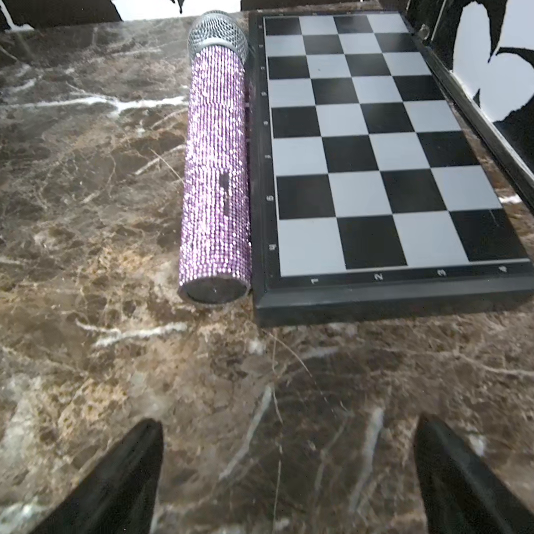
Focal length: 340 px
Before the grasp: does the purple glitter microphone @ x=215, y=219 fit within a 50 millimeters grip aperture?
Yes
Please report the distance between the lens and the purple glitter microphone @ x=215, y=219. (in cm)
17.6
